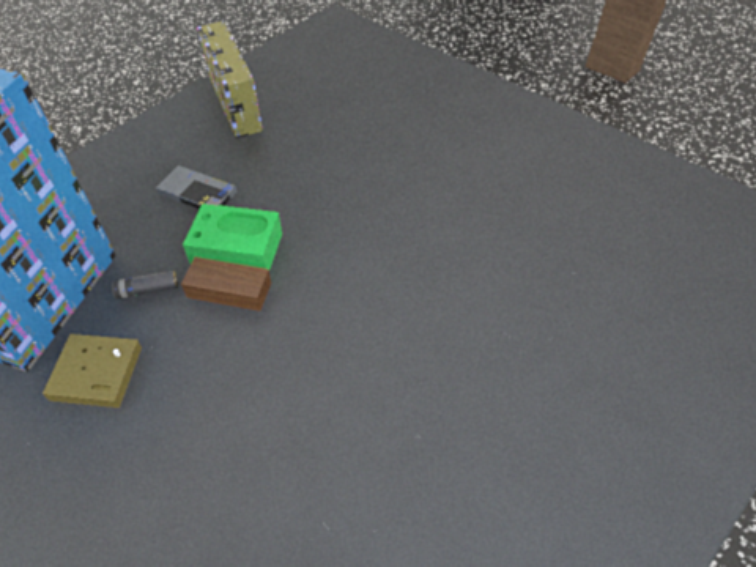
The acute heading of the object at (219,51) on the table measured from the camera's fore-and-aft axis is 24 deg.
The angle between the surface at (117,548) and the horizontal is 0 deg.
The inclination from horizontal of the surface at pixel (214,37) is 0 deg.
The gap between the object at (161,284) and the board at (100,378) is 0.055 m.
